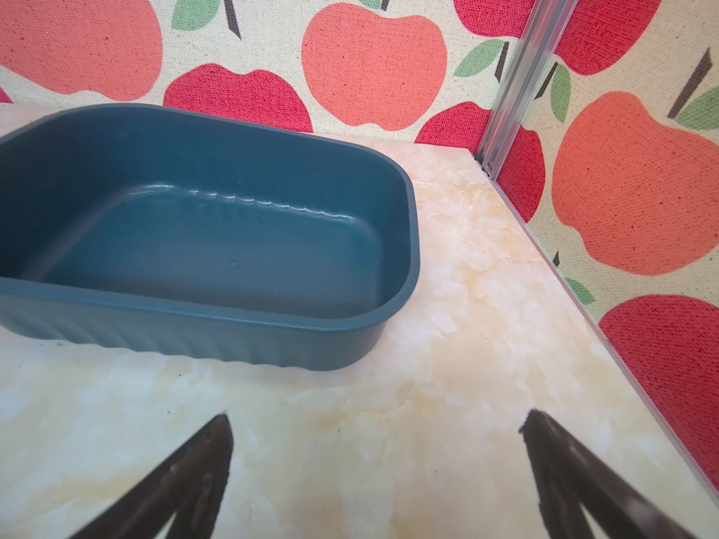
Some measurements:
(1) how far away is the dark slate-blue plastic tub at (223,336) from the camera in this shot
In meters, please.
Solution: 0.142 m
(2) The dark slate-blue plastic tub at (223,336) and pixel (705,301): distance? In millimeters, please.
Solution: 335 mm
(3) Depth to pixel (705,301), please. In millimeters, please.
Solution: 214 mm
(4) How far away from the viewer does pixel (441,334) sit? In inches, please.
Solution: 8.4 in
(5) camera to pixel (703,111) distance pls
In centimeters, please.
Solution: 21.0 cm
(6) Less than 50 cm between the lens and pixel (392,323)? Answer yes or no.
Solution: yes
